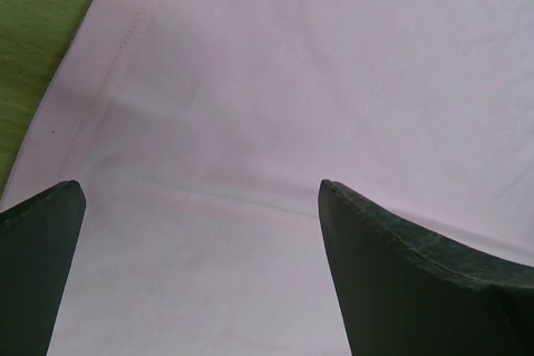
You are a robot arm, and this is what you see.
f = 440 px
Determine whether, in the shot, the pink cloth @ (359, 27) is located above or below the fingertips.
above
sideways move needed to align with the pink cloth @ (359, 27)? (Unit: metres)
0.078 metres to the right
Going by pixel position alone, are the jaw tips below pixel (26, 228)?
no
